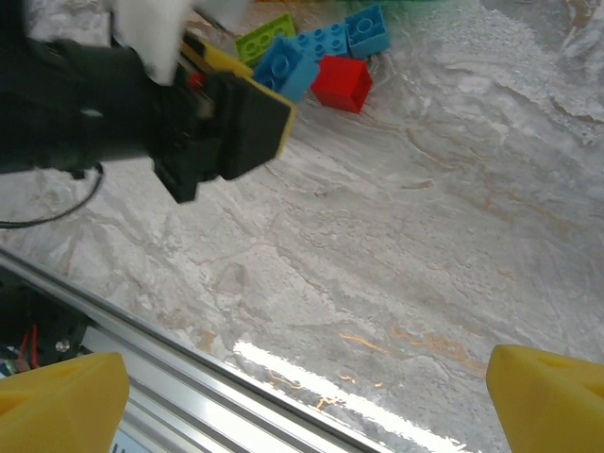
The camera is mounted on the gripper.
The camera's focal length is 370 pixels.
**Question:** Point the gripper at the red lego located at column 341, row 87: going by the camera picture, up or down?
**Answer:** up

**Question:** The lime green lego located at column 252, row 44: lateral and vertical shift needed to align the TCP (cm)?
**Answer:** left 5.1; up 8.1

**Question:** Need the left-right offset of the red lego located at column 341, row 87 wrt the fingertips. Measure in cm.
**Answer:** right 3.1

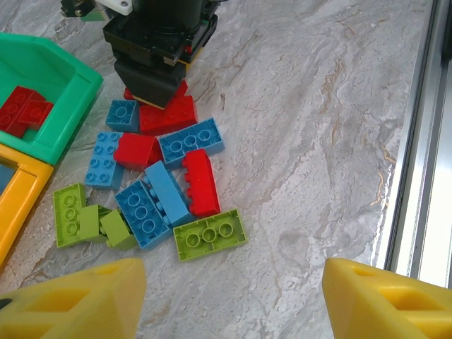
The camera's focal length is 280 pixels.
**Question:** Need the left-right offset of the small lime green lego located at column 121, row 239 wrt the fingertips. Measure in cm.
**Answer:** left 10.2

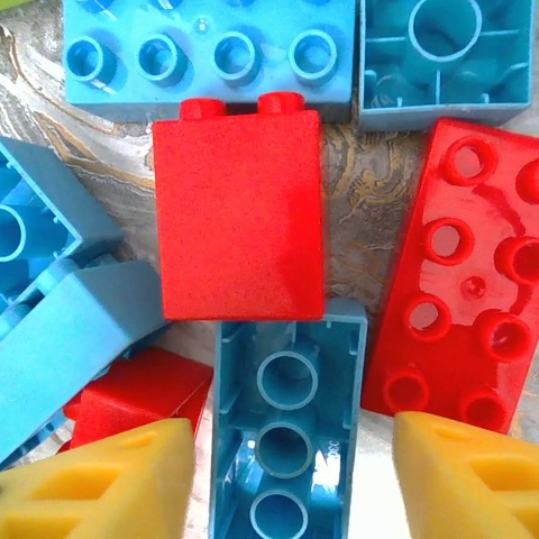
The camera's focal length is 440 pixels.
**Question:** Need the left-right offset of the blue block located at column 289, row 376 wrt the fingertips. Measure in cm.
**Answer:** left 0.1

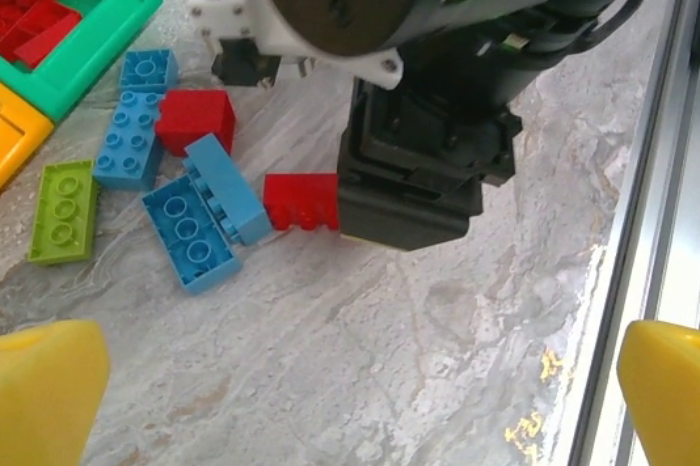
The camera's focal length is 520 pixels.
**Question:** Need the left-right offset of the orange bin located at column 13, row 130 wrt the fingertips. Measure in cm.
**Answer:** left 20.7

